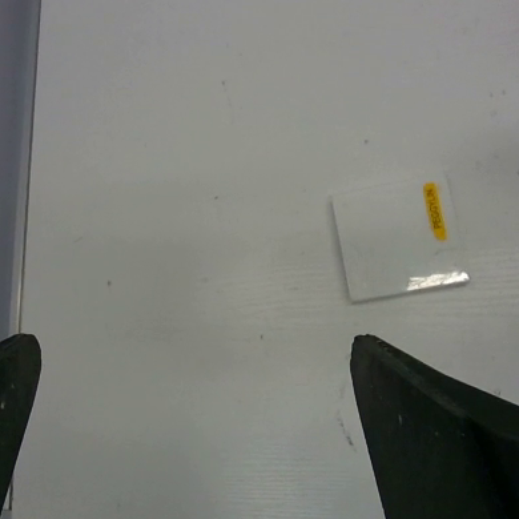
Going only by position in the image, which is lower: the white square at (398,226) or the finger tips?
the finger tips

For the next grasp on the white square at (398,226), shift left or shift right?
right

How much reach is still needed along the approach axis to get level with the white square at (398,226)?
approx. 0.17 m

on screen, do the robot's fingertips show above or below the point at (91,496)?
above

